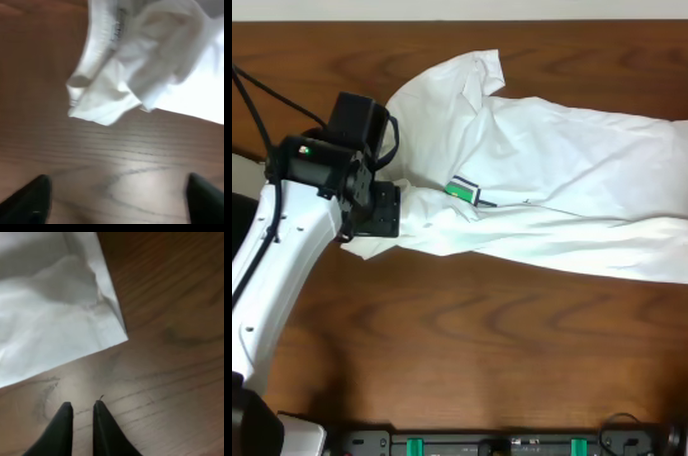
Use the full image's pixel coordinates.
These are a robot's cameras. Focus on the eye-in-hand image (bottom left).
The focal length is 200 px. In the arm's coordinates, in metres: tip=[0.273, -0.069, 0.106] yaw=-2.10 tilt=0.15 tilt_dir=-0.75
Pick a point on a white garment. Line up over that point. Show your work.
White garment: at (10, 325)
Spot straight below the gripper: (80, 345)
Offset right in the picture ≈ -0.069 m
Offset up in the picture ≈ 0.021 m
Picture right, in the arm's axes = (cos(yaw), sin(yaw)) = (cos(-2.10), sin(-2.10)) = (-0.505, -0.863)
Picture up, in the arm's axes = (-sin(yaw), cos(yaw)) = (0.863, -0.505)
Move = offset right × picture right + offset up × picture up = -0.069 × (-0.505, -0.863) + 0.021 × (0.863, -0.505) = (0.053, 0.049) m
Target = tip + move = (0.273, -0.069) + (0.053, 0.049) = (0.326, -0.020) m
Distance to move = √(0.053² + 0.049²) = 0.072 m
Lined up to begin with (within 0.02 m)? 0.072 ≥ 0.02, so no
